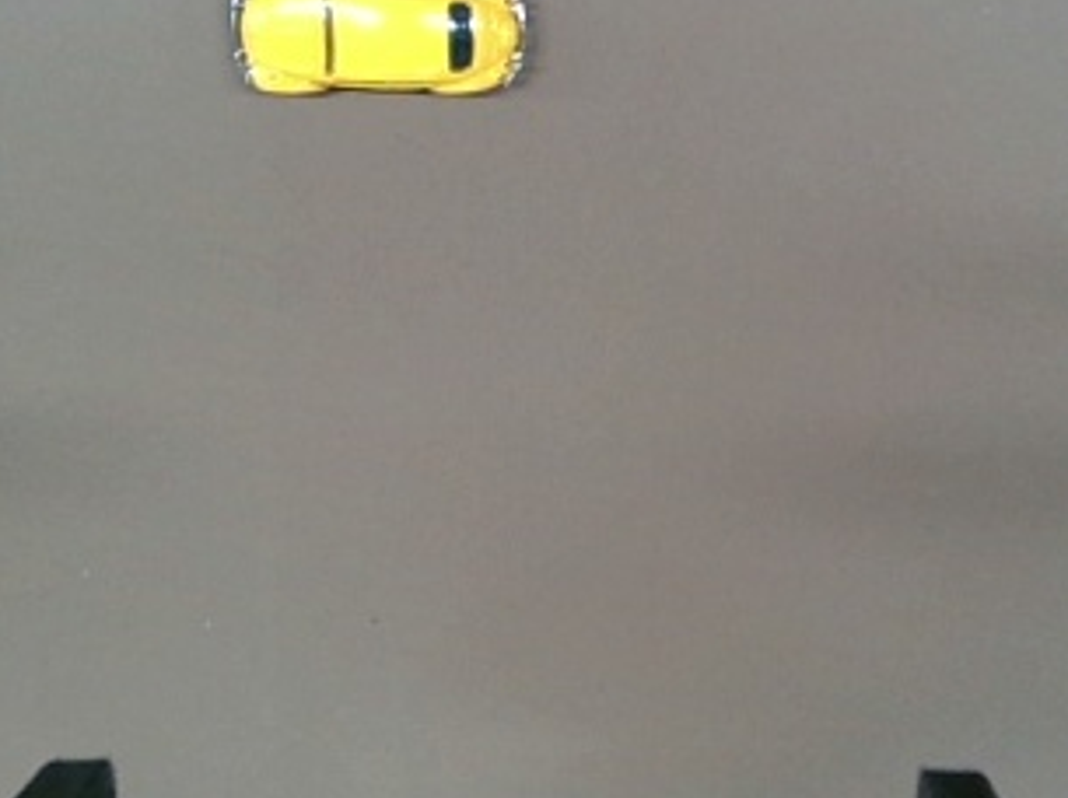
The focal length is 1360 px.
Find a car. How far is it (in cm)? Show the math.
Location: (316, 29)
Edges: (236, 33), (523, 33)
Apparent size = 523 − 236 = 287 px
Real size ≈ 10.8 cm
Distance from the camera = focal length × real size / apparent size = 1360 × 10.8 / 287 = 51.2 cm
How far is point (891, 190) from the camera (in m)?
0.56
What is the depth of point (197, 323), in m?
0.57
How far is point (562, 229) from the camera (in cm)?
56.2
